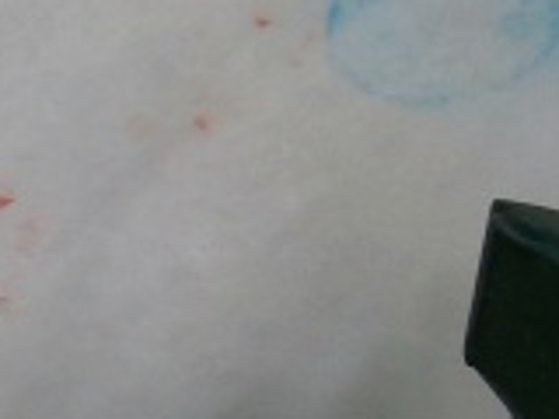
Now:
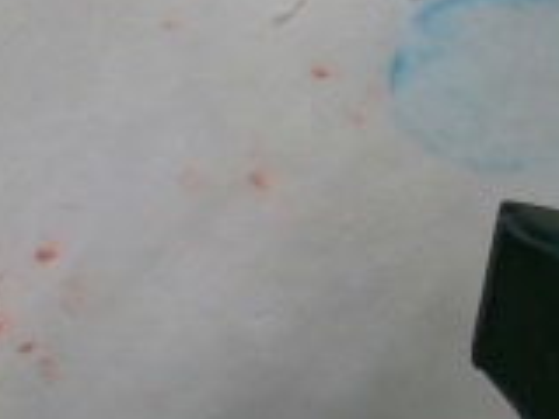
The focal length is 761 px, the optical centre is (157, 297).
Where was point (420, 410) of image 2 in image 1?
[351, 326]
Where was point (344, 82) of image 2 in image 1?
[284, 29]
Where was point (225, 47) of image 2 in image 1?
[173, 1]
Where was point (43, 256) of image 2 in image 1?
[1, 203]
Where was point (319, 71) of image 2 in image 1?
[261, 20]
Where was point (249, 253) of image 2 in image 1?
[195, 191]
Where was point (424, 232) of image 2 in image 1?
[357, 164]
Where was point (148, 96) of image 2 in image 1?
[100, 49]
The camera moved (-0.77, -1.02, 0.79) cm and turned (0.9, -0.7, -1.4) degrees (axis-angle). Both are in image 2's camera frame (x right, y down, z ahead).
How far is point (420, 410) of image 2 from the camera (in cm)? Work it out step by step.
Match in image 1: (351, 326)
Lens distortion: small
Corrected for the turn = (351, 326) rotated by (-0.9, 0.7, 1.4) degrees = (360, 343)
Disparity in y = 343 − 410 = -67 px
Pixels from centre = 343 − 297 = 46 px
Depth = (focal length × move down − pixels from centre × move ahead) / disparity = (761 × (-1.02) − 46 × 0.79) / (-67) = (-776.22 − 36.34) / (-67) = -812.56 / (-67) = 12.1 cm
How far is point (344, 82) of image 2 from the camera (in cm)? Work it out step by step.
Match in image 1: (284, 29)
Lens distortion: small
Corrected for the turn = (284, 29) rotated by (-0.9, 0.7, 1.4) degrees = (299, 45)
Disparity in x = 299 − 344 = -45 px
Pixels from centre = 299 − 157 = 142 px
Depth = (focal length × move right − pixels from centre × move ahead) / disparity = (761 × (-0.77) − 142 × 0.79) / (-45) = (-585.97 − 112.18) / (-45) = -698.15 / (-45) = 15.5 cm
